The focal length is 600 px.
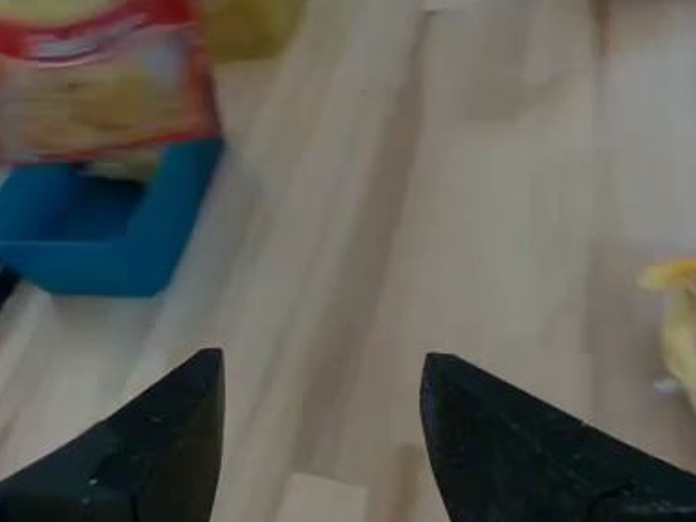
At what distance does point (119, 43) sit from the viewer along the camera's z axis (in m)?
0.29

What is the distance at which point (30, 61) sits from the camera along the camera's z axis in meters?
0.29

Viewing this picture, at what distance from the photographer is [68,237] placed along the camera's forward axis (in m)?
0.44

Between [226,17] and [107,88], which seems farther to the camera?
[226,17]

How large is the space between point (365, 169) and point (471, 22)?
18.7 centimetres

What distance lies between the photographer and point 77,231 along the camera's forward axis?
0.44 metres

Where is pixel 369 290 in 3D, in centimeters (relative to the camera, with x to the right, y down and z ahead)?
(1.1, 1.8, 36.0)

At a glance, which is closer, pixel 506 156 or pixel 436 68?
pixel 506 156

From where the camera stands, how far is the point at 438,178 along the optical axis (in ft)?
1.34

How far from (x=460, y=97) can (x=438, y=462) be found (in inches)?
15.65

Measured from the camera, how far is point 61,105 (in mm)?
310

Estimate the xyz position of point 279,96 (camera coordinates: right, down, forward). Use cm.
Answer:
(-6.0, -14.0, 50.7)

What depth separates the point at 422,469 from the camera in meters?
0.29

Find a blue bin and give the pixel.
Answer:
[92, 231]

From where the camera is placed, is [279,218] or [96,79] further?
[279,218]

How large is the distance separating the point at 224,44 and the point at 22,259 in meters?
0.28

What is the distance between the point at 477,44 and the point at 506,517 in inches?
18.68

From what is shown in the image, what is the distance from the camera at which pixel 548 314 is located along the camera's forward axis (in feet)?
1.08
